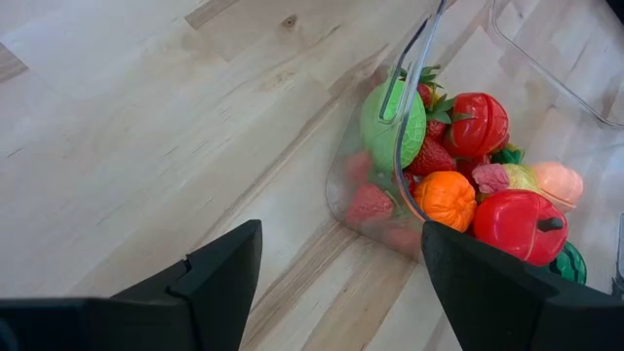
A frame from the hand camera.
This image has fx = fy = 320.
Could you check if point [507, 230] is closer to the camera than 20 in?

Yes.

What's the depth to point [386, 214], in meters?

0.224 m or so.

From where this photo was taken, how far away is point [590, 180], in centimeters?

Around 38.2 cm.

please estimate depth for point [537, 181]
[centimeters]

Looks like 27.9 cm.

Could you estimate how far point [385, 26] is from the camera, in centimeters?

Approximately 29.9 cm.

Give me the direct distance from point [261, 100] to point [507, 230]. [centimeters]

Around 19.9 cm.

